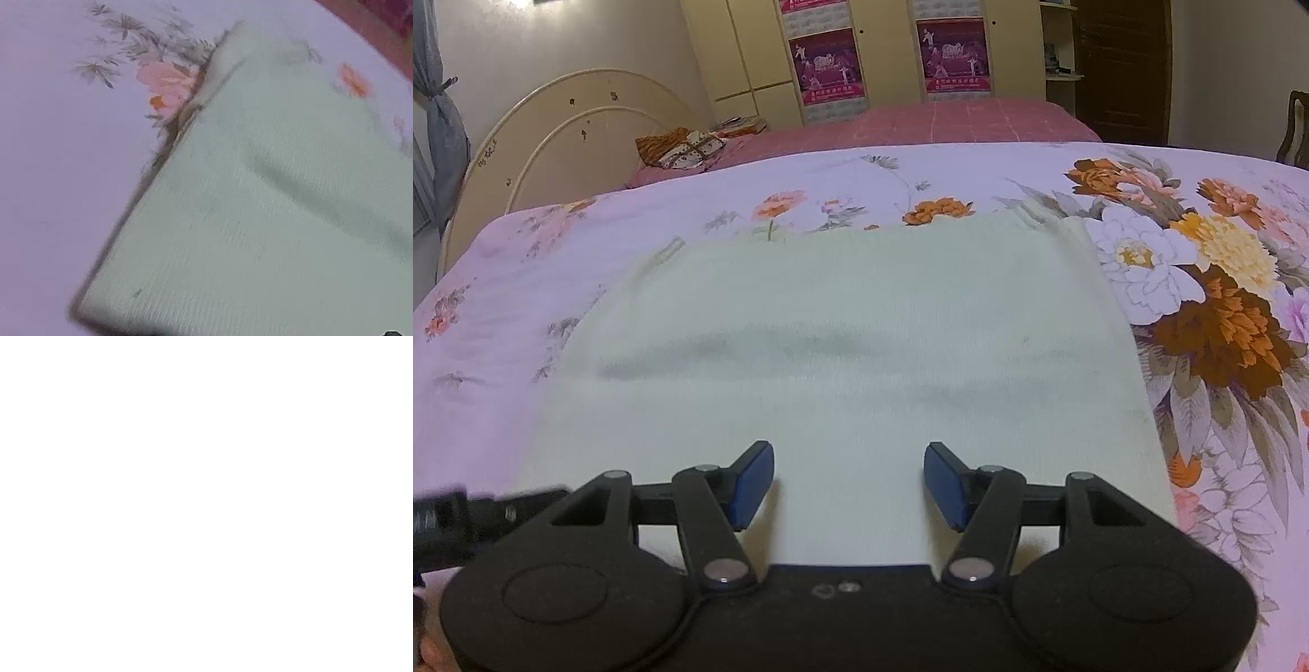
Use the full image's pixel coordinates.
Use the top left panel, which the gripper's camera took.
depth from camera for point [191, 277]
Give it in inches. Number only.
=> 6.1
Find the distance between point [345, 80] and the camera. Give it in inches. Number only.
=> 15.8
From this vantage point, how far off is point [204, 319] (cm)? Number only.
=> 14.5
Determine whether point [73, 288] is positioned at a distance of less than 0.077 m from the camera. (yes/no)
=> no
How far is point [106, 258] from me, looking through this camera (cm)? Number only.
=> 15.6
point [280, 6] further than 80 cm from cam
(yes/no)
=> no
